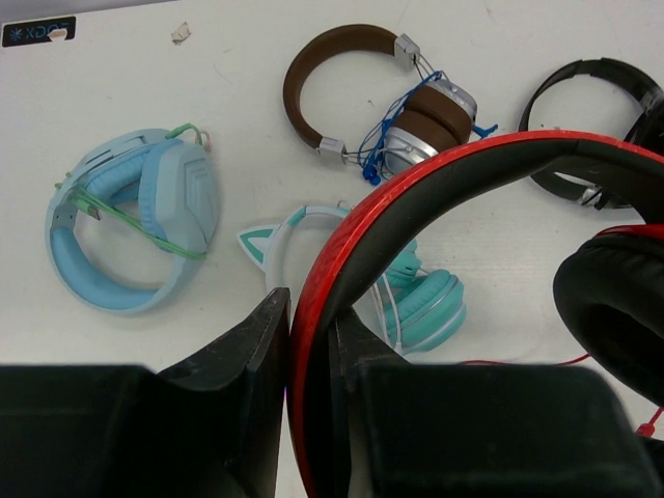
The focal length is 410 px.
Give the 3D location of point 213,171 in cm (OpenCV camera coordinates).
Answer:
(-12.4, -9.1, 45.5)

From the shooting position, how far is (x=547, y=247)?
425 mm

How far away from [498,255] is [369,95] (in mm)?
232

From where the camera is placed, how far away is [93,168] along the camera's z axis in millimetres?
407

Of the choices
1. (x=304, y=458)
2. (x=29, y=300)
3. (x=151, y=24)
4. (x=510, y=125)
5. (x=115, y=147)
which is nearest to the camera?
(x=304, y=458)

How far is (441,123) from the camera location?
0.390m

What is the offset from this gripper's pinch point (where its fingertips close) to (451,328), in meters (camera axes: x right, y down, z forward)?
(0.119, 0.051, 0.213)

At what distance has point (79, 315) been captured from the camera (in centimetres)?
48.6

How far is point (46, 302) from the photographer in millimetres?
495

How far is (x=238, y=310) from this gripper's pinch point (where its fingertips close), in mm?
328

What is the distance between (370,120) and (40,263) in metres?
0.441

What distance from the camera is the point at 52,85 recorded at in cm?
54.0

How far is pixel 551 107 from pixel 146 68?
493mm

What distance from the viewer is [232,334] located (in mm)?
99

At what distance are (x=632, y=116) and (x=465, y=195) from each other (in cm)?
43.5

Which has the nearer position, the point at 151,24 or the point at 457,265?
the point at 457,265

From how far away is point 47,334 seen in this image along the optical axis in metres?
0.488

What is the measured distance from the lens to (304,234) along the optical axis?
0.463 metres

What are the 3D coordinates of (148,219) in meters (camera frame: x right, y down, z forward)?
(-0.170, -0.032, 0.393)

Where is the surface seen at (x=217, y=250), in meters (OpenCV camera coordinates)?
(-0.124, -0.003, 0.474)

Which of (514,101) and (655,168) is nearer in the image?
(655,168)

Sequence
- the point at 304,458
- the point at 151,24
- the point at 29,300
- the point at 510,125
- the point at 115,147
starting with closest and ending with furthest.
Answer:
the point at 304,458 < the point at 115,147 < the point at 510,125 < the point at 29,300 < the point at 151,24

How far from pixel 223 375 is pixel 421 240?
392mm

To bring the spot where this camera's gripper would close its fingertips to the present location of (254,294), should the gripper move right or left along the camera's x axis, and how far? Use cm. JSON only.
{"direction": "left", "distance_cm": 7.3}

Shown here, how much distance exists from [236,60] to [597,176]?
0.473 m

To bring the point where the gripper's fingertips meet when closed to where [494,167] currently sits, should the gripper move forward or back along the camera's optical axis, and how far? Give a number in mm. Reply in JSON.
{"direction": "back", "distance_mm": 25}
